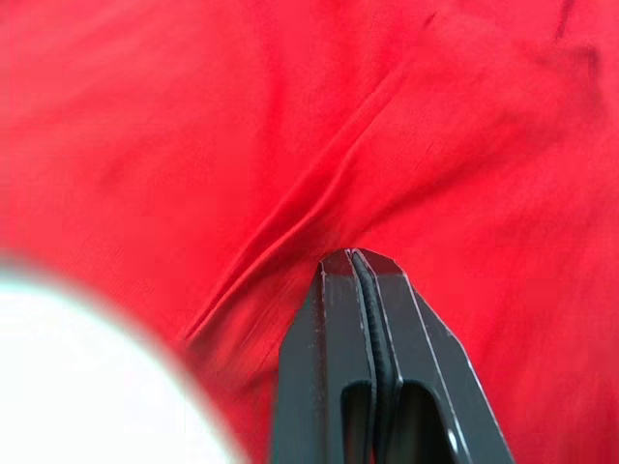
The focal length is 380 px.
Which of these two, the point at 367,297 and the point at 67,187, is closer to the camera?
the point at 367,297

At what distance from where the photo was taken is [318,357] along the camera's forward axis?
62 millimetres

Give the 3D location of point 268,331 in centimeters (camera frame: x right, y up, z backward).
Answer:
(-1.0, -2.3, -8.9)

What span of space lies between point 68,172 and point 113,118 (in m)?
0.021

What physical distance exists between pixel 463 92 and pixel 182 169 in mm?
82

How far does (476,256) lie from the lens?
0.098 m

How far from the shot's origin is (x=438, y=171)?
0.102 m

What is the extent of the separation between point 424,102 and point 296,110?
0.036 m

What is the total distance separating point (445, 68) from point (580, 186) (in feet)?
0.161

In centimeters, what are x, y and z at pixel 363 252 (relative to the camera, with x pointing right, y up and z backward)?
(1.2, -0.5, -8.4)

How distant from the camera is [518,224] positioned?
3.88 inches

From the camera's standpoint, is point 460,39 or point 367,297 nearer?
point 367,297

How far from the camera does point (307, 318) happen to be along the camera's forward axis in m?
0.069

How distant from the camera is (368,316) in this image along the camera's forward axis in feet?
0.222

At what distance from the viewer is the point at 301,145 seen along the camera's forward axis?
0.106 meters

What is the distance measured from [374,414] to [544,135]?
90 mm

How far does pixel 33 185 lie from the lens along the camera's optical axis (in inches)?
4.25

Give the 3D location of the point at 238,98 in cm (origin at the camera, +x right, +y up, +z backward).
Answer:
(-2.1, 4.0, -11.3)

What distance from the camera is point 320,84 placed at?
11.2 cm

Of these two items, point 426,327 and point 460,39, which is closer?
point 426,327
